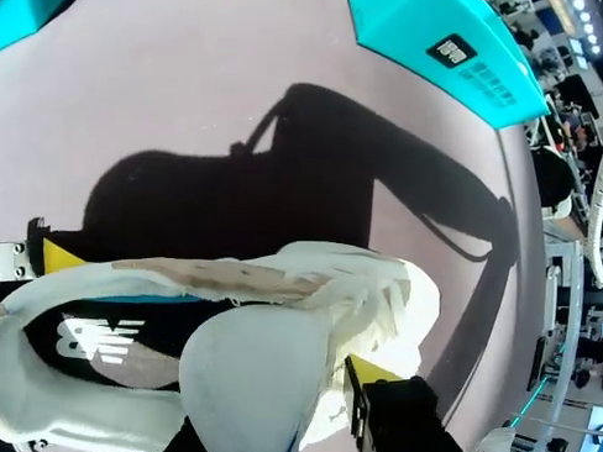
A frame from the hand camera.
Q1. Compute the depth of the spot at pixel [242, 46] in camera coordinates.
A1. Roughly 0.202 m

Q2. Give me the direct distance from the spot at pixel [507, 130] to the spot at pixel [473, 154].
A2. Roughly 0.274 m

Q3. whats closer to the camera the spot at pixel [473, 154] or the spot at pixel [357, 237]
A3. The spot at pixel [357, 237]

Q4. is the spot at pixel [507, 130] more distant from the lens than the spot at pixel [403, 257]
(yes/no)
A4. Yes

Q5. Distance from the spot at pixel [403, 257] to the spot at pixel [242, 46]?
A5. Roughly 0.258 m

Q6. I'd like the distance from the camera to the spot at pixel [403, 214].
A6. Roughly 0.245 m

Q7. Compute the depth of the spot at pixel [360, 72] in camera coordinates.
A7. Roughly 0.255 m

